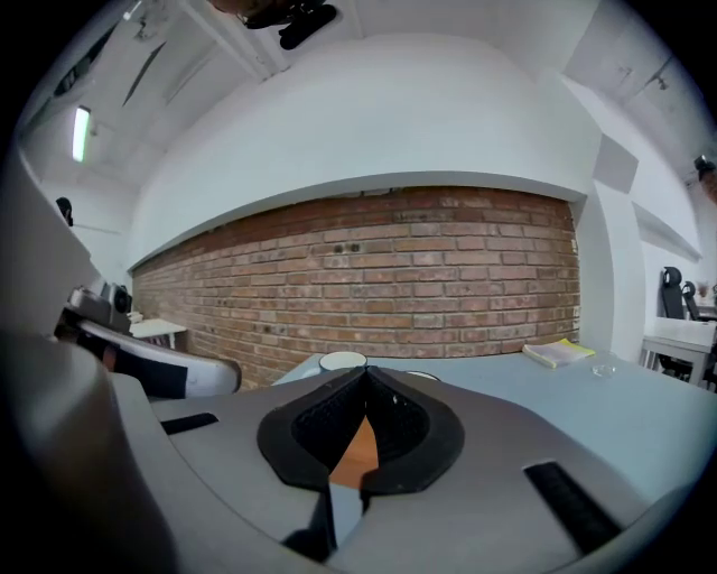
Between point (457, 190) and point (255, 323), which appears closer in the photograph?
point (457, 190)

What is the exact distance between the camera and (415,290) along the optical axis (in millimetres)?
615

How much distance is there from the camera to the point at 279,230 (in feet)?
2.42

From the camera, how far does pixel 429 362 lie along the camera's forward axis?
22.28 inches

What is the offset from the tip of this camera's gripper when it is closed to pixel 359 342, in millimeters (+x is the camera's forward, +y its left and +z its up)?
(545, 21, -172)

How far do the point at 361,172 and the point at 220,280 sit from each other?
3.185 feet

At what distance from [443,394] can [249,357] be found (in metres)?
1.02

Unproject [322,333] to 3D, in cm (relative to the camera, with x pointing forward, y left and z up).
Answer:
(68.2, 18.4, -20.1)

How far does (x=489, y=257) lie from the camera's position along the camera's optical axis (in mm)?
561

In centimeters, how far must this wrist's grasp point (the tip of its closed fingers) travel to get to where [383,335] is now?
55.0

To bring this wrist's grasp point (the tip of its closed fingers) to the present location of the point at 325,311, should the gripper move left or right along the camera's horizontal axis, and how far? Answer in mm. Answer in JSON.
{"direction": "left", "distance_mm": 160}

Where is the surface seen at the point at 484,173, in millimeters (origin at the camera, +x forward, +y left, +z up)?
(446, -402, 382)

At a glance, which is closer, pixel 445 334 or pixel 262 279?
pixel 445 334

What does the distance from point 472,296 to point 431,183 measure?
0.45 metres

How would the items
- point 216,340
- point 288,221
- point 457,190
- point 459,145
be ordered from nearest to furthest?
point 459,145, point 457,190, point 288,221, point 216,340

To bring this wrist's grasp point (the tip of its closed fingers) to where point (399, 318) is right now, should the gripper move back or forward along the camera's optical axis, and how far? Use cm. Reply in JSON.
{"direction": "forward", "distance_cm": 51.7}

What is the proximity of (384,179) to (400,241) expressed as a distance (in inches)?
9.19

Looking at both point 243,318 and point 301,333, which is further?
point 243,318

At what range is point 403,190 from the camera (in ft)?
2.06

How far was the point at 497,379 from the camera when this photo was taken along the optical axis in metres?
0.39

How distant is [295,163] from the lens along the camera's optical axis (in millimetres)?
586

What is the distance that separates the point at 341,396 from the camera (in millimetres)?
79

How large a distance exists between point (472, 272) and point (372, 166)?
0.53 m

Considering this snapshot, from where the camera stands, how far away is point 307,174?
1.870ft

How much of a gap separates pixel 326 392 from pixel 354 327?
0.59 meters

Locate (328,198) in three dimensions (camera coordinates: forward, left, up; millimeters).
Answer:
(692, 164, 381)

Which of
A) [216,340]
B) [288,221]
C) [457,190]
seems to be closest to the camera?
[457,190]
